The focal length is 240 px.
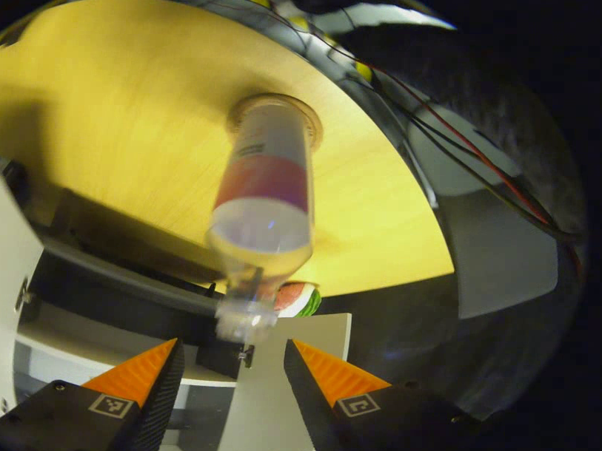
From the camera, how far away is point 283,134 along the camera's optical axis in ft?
0.466

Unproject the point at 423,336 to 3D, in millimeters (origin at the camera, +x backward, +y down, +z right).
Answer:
(-579, 353, 405)

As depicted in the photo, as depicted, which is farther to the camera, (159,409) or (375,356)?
(375,356)

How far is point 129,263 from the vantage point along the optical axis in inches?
21.46

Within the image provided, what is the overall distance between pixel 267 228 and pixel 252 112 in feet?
0.414

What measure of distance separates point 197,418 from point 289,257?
605 millimetres

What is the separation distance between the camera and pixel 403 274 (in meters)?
0.536

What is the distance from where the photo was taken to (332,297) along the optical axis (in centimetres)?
81.8

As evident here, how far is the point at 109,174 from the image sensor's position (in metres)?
0.244

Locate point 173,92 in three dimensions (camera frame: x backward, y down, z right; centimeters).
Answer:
(-16.1, -14.2, -10.1)

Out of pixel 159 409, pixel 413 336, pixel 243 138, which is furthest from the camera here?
pixel 413 336

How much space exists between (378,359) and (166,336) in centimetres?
64.9

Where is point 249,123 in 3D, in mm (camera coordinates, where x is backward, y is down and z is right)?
(-154, -84, -31)

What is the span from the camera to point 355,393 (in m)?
0.077

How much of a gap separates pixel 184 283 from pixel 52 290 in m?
0.421

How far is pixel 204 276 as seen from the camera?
2.055 ft

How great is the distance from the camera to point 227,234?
106 millimetres

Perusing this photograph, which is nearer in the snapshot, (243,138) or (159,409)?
(159,409)

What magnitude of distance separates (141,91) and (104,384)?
0.836ft

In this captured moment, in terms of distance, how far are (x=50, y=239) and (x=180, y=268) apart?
15.90 inches

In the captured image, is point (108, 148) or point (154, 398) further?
point (108, 148)

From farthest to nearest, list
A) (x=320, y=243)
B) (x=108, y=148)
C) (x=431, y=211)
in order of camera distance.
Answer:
(x=320, y=243) → (x=431, y=211) → (x=108, y=148)
